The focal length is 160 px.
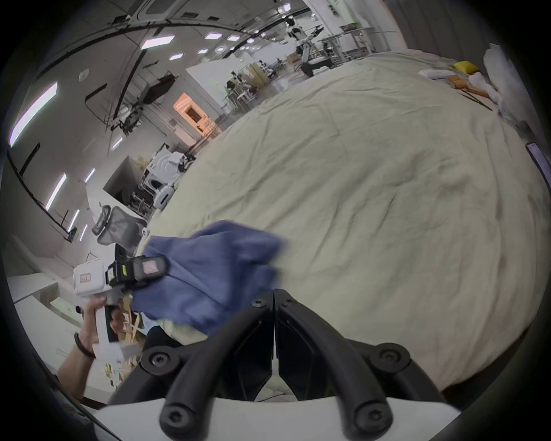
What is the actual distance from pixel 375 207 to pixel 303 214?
3.59 inches

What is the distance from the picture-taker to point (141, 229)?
1.488 metres

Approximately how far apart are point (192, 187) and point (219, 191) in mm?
312

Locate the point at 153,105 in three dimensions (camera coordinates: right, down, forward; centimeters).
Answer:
(-539.4, -510.3, 461.1)

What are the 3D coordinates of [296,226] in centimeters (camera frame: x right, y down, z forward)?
(2.6, 0.7, 20.8)

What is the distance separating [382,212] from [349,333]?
124 millimetres

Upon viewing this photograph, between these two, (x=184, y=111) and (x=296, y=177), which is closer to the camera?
(x=296, y=177)

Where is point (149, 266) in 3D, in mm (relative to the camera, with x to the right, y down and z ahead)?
(-202, 73, 202)

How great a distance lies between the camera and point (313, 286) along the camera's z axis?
0.514 feet

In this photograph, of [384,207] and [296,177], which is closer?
[384,207]

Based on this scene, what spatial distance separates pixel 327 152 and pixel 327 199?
0.328 feet

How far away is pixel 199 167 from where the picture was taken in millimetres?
755

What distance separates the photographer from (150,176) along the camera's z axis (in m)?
2.126

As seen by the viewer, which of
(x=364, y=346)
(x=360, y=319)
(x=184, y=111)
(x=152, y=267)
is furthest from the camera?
(x=184, y=111)

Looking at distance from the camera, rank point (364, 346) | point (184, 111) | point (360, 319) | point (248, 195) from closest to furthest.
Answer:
point (364, 346) < point (360, 319) < point (248, 195) < point (184, 111)

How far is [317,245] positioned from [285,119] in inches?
16.68

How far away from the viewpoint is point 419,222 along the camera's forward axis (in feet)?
0.394

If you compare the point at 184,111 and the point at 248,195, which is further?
the point at 184,111

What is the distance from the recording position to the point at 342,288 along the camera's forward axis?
14.0 cm

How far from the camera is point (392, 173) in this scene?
0.161 meters

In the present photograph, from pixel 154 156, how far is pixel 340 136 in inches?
120.24

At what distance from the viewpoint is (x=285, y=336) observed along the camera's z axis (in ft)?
0.247

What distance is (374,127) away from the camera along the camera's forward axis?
0.702ft
